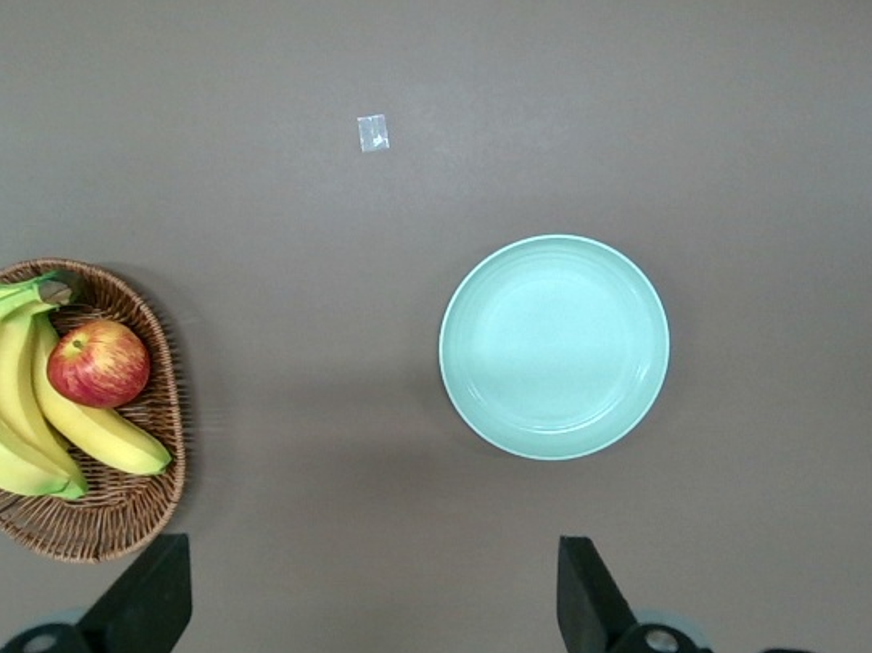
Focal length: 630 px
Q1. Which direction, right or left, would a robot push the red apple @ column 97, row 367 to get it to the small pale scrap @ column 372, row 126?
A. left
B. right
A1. B

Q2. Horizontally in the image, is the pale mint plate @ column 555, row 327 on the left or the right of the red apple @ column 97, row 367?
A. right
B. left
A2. A

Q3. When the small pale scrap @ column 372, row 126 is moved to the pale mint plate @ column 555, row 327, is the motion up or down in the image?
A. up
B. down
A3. B

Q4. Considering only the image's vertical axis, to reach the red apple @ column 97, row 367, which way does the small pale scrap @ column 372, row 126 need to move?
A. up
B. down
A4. B

